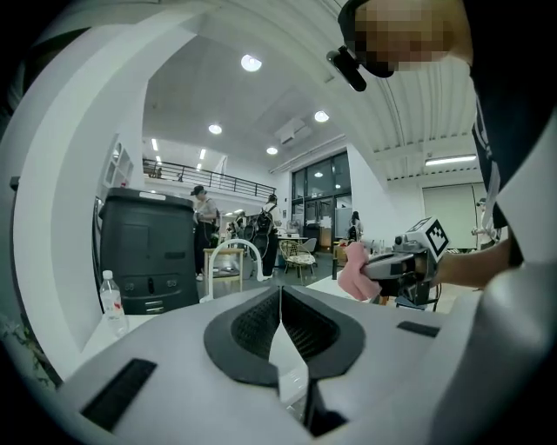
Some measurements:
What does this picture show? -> It is a wide-angle view from a gripper in a bright, high-ceilinged indoor space, with a person close by on the right and other people in the background.
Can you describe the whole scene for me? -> A dark gripper sits at the bottom of a fisheye view, over a pale surface. On the right, a person whose face is pixelated leans in, near a device with a black-and-white patterned marker and something soft and pink at its end. Behind them is a large white room with ceiling lights, an upper level with a railing, tall dark-framed windows, chairs and a few other people.
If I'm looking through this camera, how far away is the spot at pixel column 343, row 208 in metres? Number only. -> 5.14
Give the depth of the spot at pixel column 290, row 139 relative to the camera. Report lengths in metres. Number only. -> 4.99
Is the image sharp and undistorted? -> No, it has strong fisheye distortion with dark corners, and distant details look soft.
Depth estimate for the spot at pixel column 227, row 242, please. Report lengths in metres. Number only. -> 0.48
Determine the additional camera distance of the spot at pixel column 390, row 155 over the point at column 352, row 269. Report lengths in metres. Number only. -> 1.78
